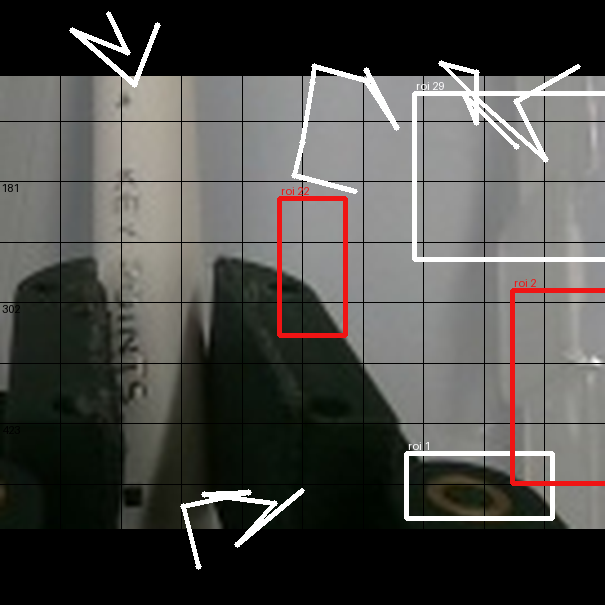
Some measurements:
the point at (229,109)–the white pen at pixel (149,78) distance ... 4 centimeters.
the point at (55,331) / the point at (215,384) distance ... 2 centimeters.
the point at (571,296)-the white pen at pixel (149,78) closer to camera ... The white pen at pixel (149,78).
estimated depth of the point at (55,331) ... 8 centimeters.
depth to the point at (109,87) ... 11 centimeters.
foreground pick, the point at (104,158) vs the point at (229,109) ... The point at (104,158).
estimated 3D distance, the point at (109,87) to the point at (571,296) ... 7 centimeters.
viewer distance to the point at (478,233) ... 14 centimeters.
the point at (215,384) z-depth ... 9 centimeters.
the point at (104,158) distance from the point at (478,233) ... 6 centimeters.
